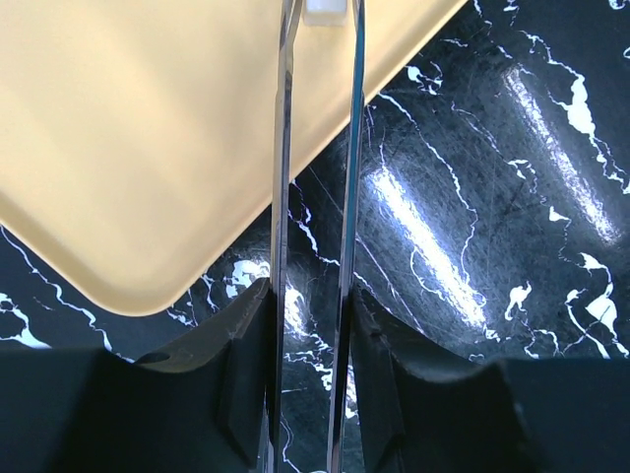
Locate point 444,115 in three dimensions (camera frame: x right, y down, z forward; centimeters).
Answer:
(6.4, -6.2, 19.1)

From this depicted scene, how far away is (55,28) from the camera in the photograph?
18.4 cm

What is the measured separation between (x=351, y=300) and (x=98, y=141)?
0.156m

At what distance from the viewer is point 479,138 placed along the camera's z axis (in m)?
0.193

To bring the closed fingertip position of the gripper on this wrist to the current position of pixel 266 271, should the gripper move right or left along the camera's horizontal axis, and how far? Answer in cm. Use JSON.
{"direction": "left", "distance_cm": 2.6}

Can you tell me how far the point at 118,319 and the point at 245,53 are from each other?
0.532 ft

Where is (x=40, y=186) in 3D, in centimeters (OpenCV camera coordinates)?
(-14.6, -2.8, 20.1)

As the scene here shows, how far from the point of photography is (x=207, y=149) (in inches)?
7.67

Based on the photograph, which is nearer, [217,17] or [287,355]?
[217,17]

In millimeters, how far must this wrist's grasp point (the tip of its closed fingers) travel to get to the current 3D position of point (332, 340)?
81

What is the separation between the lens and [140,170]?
19.8cm

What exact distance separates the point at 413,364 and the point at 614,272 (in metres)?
0.197

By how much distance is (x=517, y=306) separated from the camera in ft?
0.695

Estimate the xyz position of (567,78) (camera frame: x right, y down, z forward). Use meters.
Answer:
(0.123, -0.079, 0.185)

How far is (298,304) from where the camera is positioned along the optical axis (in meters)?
0.215

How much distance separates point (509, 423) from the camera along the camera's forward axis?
37 millimetres

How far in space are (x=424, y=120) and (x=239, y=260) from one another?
0.121m

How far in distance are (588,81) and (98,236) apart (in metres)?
0.262

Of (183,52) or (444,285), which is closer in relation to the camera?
(183,52)

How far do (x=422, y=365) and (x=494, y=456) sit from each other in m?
0.030

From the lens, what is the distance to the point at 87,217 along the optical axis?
0.204 metres

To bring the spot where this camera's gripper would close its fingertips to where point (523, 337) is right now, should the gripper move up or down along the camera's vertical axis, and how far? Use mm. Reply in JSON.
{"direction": "down", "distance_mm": 36}

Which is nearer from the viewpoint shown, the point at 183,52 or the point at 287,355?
the point at 183,52

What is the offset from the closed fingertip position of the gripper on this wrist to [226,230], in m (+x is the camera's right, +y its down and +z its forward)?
(-0.045, -0.025, 0.051)

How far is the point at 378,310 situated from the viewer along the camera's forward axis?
110 mm
